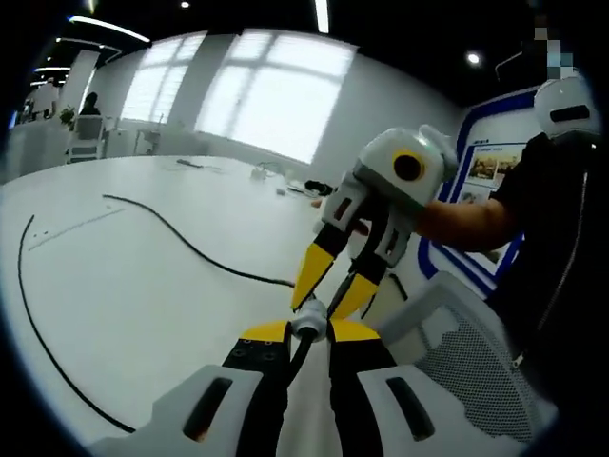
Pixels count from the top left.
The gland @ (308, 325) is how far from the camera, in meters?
roughly 0.1 m
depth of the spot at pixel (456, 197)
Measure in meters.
roughly 1.7 m
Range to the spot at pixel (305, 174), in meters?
roughly 2.3 m
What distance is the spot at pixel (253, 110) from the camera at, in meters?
roughly 2.2 m
